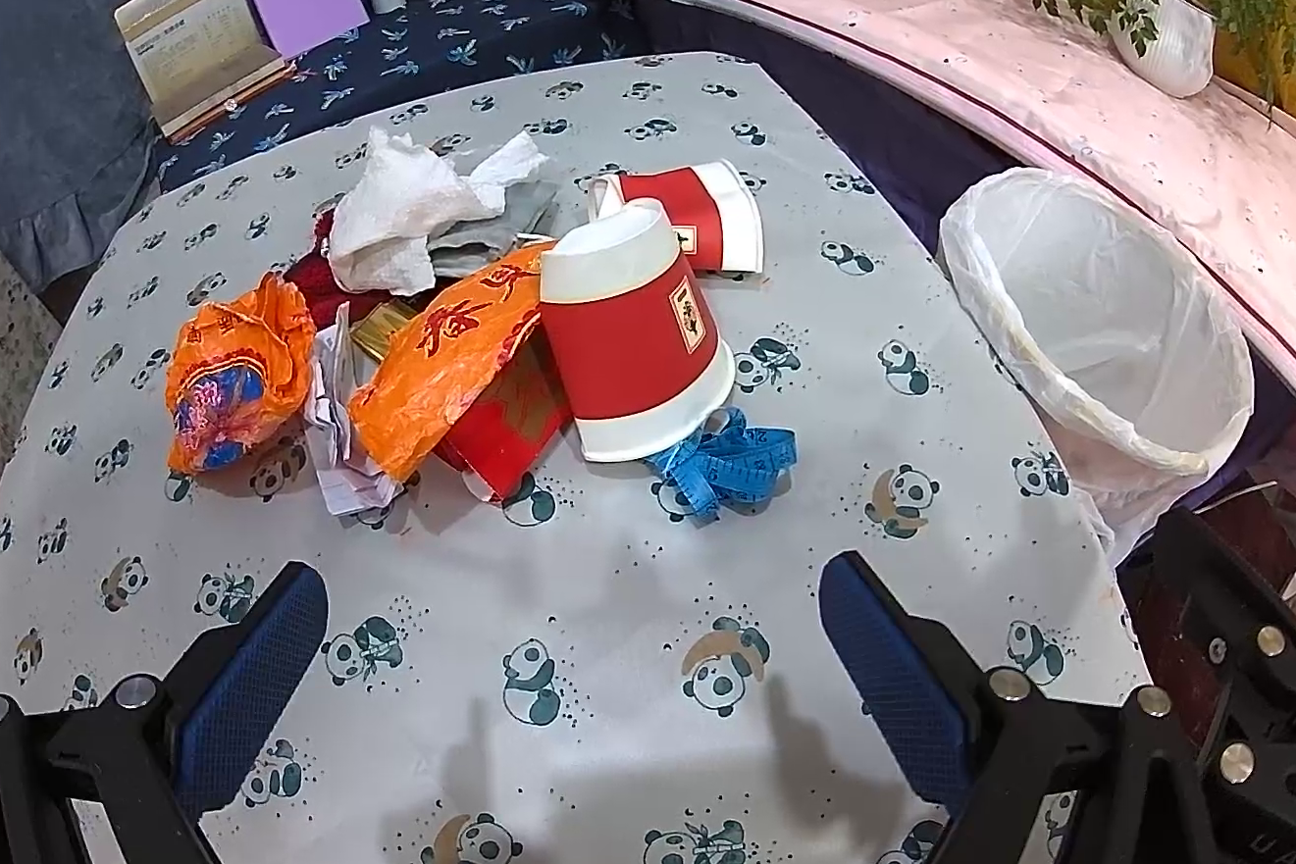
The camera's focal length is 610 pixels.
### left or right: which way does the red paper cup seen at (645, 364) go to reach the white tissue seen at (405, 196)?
Left

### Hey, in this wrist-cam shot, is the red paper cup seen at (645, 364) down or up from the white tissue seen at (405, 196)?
Down

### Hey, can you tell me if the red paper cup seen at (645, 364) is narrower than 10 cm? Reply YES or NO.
YES

